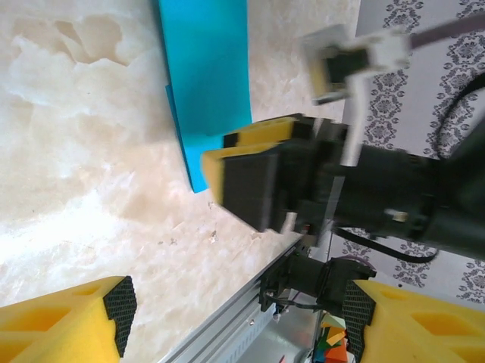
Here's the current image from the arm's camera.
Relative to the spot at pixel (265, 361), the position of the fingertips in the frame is higher.
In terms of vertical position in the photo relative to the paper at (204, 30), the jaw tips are further down.
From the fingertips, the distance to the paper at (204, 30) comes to 22.2 cm.
